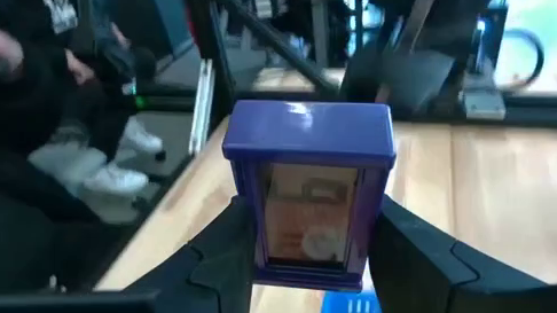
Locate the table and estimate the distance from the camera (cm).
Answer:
(501, 212), 41.4 cm

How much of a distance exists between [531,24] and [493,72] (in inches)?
89.16

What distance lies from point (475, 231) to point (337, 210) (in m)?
0.37

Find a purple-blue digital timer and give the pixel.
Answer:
[312,194]

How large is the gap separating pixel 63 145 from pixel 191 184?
0.41 metres

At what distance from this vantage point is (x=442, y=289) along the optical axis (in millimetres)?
62

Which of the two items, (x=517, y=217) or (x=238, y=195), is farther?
(x=517, y=217)

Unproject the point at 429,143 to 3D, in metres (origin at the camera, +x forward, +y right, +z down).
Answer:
(0.528, 0.214, -0.018)

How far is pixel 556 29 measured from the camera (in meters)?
2.24

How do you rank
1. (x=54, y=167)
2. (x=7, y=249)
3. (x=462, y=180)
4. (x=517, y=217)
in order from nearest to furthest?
(x=517, y=217) < (x=462, y=180) < (x=7, y=249) < (x=54, y=167)

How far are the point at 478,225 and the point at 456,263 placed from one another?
15.36 inches

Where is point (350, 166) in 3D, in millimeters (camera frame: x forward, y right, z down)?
(77, 15, 2)

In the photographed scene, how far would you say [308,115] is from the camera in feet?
0.27

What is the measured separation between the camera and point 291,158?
78mm

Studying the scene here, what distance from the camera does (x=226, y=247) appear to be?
7.4 centimetres

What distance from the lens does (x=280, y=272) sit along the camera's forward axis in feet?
0.35

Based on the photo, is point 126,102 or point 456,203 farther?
point 126,102

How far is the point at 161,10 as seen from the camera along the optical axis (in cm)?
277.9

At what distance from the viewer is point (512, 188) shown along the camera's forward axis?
43.8cm
